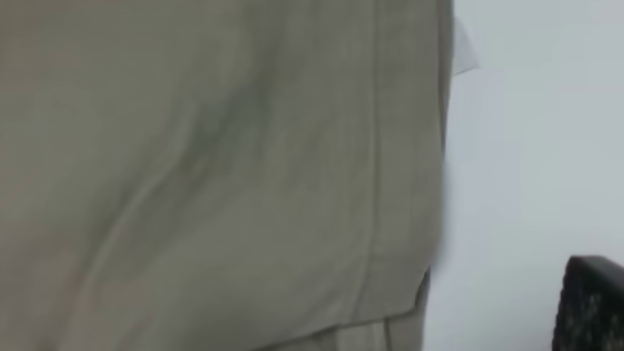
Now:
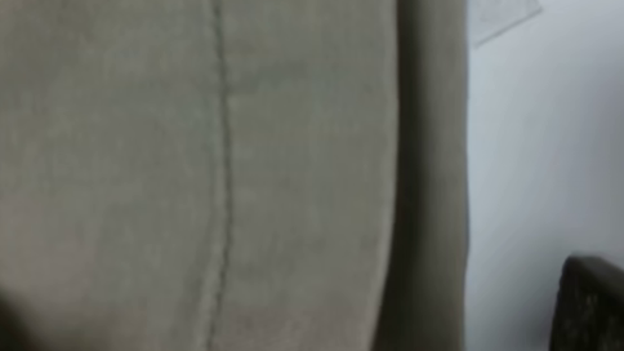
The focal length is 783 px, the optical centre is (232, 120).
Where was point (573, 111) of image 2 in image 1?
[486, 108]
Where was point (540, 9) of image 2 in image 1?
[477, 68]
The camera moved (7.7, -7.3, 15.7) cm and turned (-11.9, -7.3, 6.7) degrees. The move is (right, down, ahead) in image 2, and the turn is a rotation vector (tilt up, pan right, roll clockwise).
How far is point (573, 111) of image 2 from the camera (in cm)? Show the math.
Match in image 1: (486, 108)
Lens distortion: small
With the camera's turn undone = (486, 108) rotated by (11.9, 7.3, -6.7) degrees = (598, -101)
Shift in y = -101 - 111 = -212 px
Pixels from centre = -101 - 120 = -221 px
Depth = (focal length * move down - pixels from centre * move ahead) / shift = (783 * (-7.3) - (-221) * 15.7) / (-212) = (-5715.9 - (-3469.7)) / (-212) = -2246.2 / (-212) = 10.6 cm
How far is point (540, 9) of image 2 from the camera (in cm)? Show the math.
Match in image 1: (477, 68)
Lens distortion: small
With the camera's turn undone = (477, 68) rotated by (11.9, 7.3, -6.7) degrees = (586, -145)
Shift in y = -145 - 9 = -154 px
Pixels from centre = -145 - 120 = -265 px
Depth = (focal length * move down - pixels from centre * move ahead) / shift = (783 * (-7.3) - (-265) * 15.7) / (-154) = (-5715.9 - (-4160.5)) / (-154) = -1555.4 / (-154) = 10.1 cm
